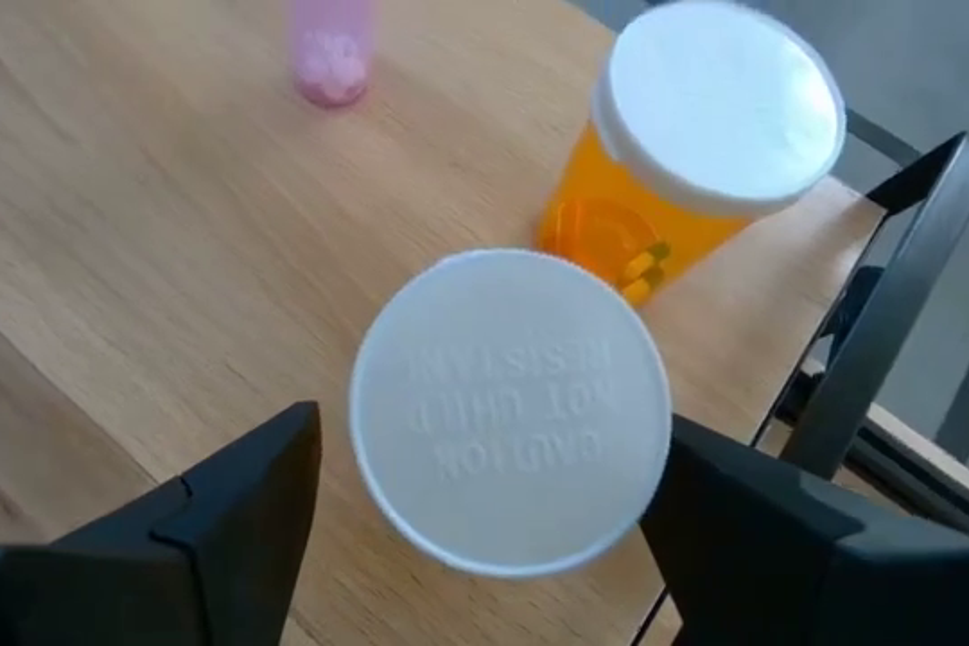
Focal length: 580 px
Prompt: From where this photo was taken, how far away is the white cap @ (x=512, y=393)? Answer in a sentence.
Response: The white cap @ (x=512, y=393) appears at a camera distance of 7.7 cm.

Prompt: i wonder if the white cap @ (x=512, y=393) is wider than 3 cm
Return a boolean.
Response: True

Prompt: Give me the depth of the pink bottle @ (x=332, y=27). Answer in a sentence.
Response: Judging by eye, the pink bottle @ (x=332, y=27) is 14.7 cm from the camera.

